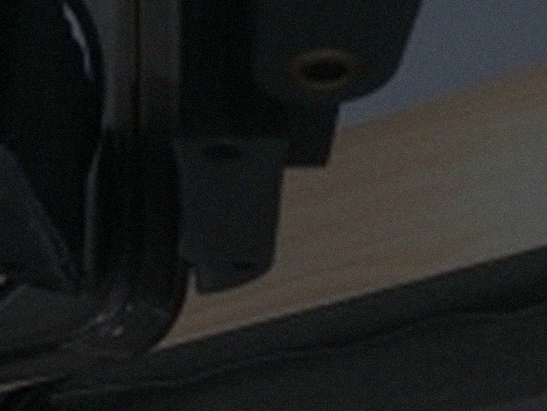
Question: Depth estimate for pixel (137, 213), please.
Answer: about 103 mm

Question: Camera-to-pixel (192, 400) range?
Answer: about 1617 mm

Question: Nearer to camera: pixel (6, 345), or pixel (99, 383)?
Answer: pixel (6, 345)

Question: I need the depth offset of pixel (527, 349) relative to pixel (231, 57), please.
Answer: about 1392 mm

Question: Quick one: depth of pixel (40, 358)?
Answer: about 114 mm

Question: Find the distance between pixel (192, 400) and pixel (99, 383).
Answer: about 169 mm

